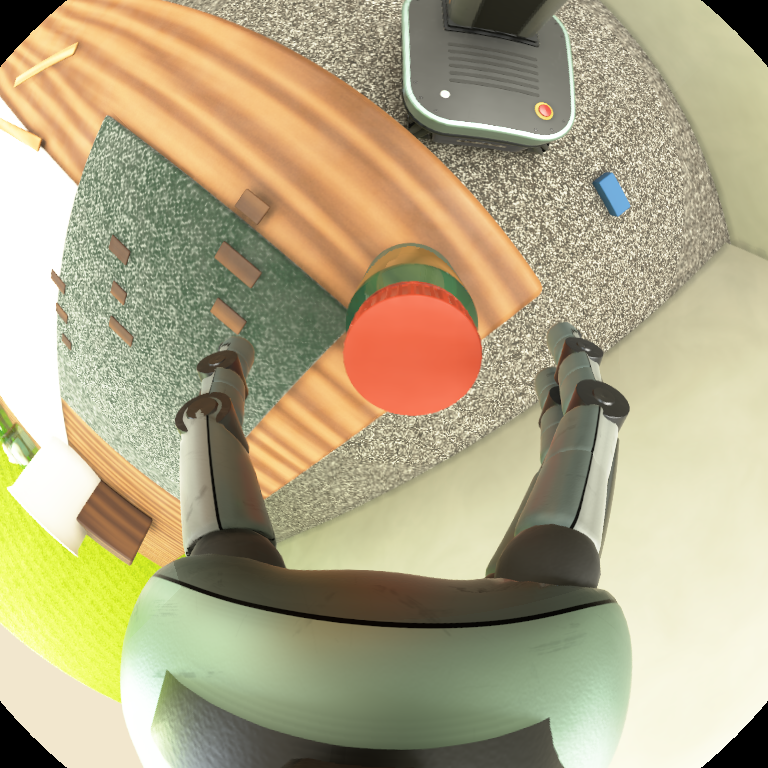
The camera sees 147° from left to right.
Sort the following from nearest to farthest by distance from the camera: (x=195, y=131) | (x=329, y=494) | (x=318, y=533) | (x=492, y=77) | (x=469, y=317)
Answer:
(x=469, y=317) → (x=195, y=131) → (x=492, y=77) → (x=329, y=494) → (x=318, y=533)

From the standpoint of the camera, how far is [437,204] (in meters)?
0.209

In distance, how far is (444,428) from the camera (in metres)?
1.299

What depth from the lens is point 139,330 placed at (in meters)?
0.282

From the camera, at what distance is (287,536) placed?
6.823ft

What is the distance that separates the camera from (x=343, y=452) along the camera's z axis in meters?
1.434

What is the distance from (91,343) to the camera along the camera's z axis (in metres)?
0.297

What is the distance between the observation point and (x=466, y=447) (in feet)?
4.461

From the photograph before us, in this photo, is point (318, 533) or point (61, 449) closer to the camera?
point (61, 449)

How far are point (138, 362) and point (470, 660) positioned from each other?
0.450 meters

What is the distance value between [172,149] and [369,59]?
2.763 ft

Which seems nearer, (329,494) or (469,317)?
(469,317)

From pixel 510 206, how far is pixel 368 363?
0.924 metres

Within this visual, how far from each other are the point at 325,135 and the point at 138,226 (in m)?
0.216

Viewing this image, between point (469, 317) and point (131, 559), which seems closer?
point (469, 317)

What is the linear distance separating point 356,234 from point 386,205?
1.38 inches

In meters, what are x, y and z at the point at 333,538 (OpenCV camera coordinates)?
(-0.311, 0.951, 1.663)

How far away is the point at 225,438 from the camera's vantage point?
0.072 meters

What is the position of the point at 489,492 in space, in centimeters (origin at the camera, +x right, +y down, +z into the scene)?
(41.8, 43.0, 108.6)

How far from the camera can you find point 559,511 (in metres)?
0.041

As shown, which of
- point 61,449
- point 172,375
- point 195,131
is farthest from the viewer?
point 61,449

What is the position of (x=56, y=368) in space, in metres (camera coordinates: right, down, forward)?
(-0.646, -0.031, 0.336)

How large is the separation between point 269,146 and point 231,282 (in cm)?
13.1
